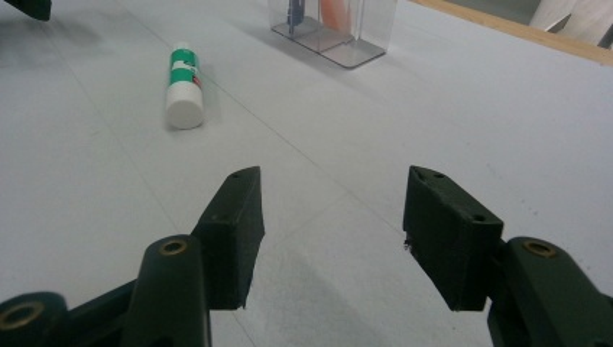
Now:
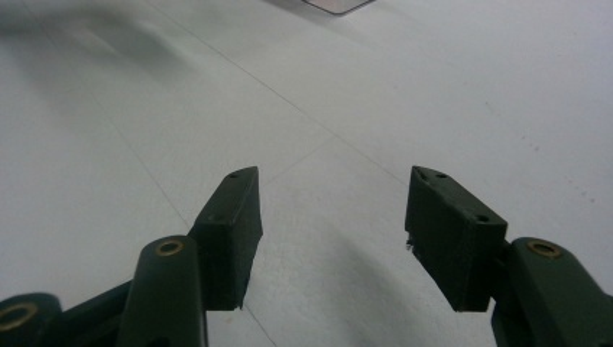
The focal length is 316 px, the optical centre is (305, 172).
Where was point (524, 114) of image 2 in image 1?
[523, 177]
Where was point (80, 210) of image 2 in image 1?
[104, 257]
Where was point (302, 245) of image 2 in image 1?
[317, 302]
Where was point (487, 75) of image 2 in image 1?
[488, 136]
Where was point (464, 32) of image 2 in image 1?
[466, 92]
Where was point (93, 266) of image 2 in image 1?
hidden
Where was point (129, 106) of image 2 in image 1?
[151, 151]
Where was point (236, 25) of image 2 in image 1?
[253, 73]
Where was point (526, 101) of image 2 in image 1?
[525, 164]
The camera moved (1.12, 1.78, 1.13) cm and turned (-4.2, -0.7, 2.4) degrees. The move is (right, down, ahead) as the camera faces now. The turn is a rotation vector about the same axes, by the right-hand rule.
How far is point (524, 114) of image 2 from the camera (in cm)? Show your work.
Same point in image 1: (523, 177)
Lens distortion: small
Without the rotation = (523, 177) rotated by (4.2, 0.7, -2.4) degrees = (529, 144)
Shift in y = 144 - 114 = 30 px
Pixels from centre = 144 - 172 = -28 px
Depth = (focal length * move down - pixels from centre * move ahead) / shift = (316 * 1.78 - (-28) * 1.13) / 30 = (562.48 - (-31.64)) / 30 = 594.12 / 30 = 19.8 cm
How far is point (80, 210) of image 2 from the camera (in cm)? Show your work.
Same point in image 1: (104, 257)
Lens distortion: small
Without the rotation = (104, 257) rotated by (4.2, 0.7, -2.4) degrees = (116, 240)
Shift in x = 116 - 80 = 36 px
Pixels from centre = 116 - 305 = -189 px
Depth = (focal length * move right - pixels from centre * move ahead) / shift = (316 * 1.12 - (-189) * 1.13) / 36 = (353.92 - (-213.57)) / 36 = 567.49 / 36 = 15.8 cm
